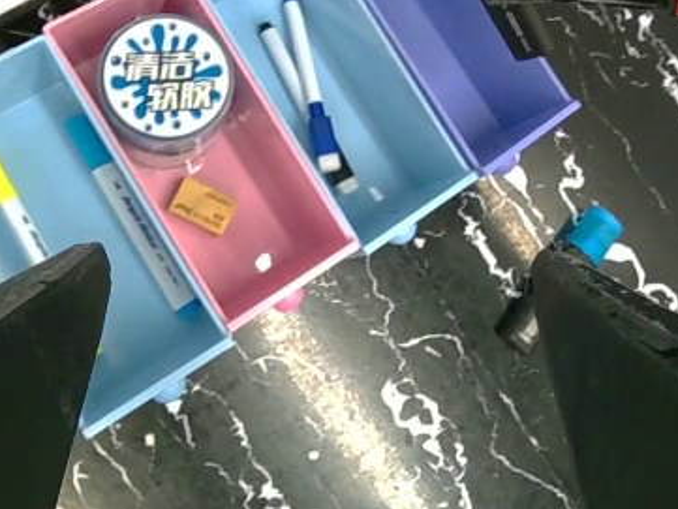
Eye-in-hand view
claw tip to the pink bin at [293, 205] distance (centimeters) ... 25.6
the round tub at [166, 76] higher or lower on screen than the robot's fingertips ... higher
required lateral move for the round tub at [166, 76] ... left
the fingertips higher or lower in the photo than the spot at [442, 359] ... higher
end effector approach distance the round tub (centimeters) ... 17.7
